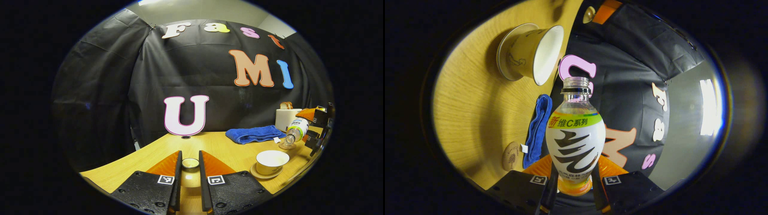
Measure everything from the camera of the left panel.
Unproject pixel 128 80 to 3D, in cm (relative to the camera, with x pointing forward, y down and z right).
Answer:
(66.1, -27.3, -53.8)

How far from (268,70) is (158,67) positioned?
0.88m

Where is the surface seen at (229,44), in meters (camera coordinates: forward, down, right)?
(0.543, -0.561, 0.287)

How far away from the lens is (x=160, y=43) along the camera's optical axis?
651mm

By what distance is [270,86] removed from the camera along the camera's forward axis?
522 mm

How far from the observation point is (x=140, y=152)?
294 millimetres

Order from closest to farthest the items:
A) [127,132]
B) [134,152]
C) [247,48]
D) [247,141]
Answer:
[134,152], [247,141], [247,48], [127,132]

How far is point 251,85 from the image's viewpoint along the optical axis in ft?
1.85

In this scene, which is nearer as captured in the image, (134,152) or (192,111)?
(134,152)

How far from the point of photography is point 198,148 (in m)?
0.38

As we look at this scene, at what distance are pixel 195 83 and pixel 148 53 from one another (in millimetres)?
543

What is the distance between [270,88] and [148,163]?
2.851ft

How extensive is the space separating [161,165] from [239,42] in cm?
91.9

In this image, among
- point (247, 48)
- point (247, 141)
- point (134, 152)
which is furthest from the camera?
point (247, 48)

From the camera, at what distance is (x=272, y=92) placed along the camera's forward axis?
0.53 meters

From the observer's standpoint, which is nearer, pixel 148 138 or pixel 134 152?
pixel 134 152

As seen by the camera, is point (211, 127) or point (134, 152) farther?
point (211, 127)

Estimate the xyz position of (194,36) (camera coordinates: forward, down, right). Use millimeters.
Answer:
(580, -678, 20)

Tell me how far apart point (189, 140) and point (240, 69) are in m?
0.62

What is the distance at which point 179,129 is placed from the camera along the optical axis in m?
0.60

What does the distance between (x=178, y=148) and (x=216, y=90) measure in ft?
1.53

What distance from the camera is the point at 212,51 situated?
1.880 feet

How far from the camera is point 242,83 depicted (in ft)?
1.87
